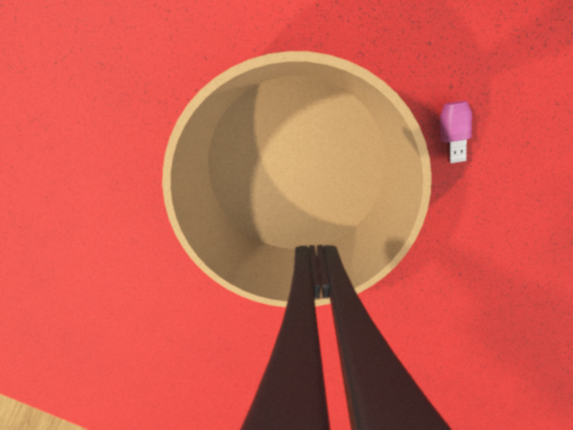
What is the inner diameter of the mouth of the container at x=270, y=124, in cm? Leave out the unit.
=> 11.2
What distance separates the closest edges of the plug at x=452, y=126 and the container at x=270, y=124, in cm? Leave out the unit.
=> 2.5
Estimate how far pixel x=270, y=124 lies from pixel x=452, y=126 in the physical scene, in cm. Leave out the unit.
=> 9.5
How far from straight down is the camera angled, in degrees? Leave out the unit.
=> 23
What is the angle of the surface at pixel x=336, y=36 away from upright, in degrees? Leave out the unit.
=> 90
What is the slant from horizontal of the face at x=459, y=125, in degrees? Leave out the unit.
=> 1
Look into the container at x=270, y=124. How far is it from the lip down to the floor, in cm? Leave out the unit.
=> 4.7
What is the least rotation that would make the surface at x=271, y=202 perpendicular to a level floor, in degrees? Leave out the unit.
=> 90
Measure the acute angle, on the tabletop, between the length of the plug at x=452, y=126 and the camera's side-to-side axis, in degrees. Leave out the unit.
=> 80
